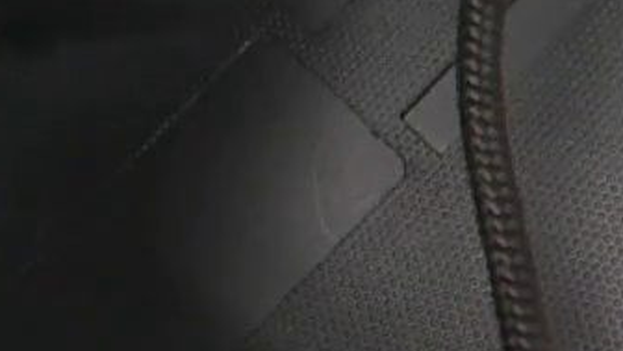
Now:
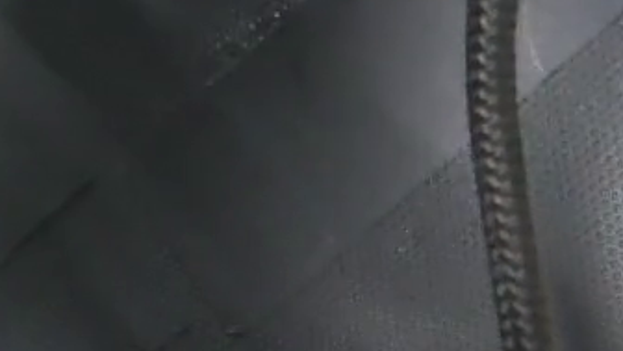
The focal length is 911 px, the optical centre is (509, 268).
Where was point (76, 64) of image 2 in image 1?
out of view
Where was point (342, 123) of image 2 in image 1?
[149, 305]
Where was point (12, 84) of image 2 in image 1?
out of view
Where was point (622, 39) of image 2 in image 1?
[402, 205]
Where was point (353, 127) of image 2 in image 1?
[160, 308]
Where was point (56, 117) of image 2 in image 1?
out of view
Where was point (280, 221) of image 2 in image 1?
out of view
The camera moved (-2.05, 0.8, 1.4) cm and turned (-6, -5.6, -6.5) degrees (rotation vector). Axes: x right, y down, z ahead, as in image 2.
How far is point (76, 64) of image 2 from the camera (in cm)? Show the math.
Same point in image 1: out of view, so can't triangulate
Estimated depth ~ 18.8 cm
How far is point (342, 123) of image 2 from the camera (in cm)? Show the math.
Same point in image 1: (149, 305)
Lens distortion: small
With the camera's turn undone = (149, 305) rotated by (6, 5.6, 6.5) degrees = (251, 175)
Shift in x = 251 - 342 = -91 px
Pixels from centre = 251 - 509 = -258 px
Depth = (focal length * move right - pixels from centre * move ahead) / shift = (911 * (-2.05) - (-258) * 1.4) / (-91) = (-1867.55 - (-361.2)) / (-91) = -1506.35 / (-91) = 16.6 cm
